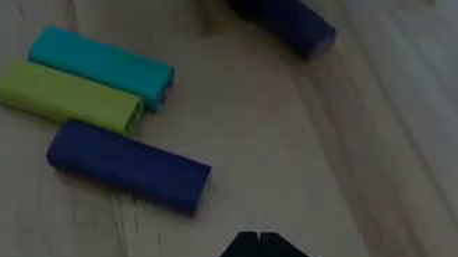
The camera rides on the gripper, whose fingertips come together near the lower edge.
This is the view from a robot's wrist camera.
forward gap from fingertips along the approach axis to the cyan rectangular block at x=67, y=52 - 6.2 in
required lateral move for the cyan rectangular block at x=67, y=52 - left
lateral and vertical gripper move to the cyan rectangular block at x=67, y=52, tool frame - 3.6 in to the left; 1.2 in up
